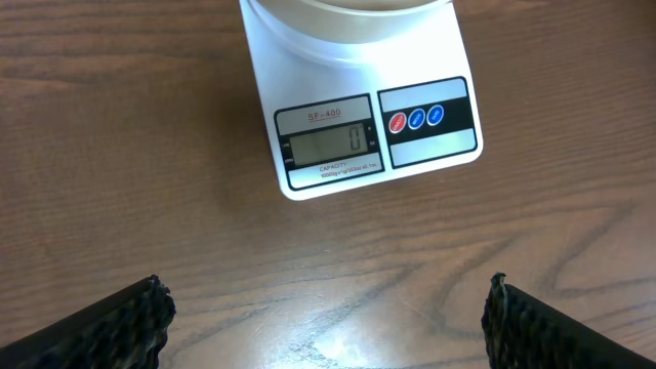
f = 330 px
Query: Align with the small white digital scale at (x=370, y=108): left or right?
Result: Right.
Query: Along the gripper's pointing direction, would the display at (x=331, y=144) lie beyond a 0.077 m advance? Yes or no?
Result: Yes.
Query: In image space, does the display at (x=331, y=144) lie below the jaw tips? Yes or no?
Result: No.
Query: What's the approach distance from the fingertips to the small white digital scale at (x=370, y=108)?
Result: Approximately 15.9 cm.
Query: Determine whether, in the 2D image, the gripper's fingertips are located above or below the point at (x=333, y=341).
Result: Above.
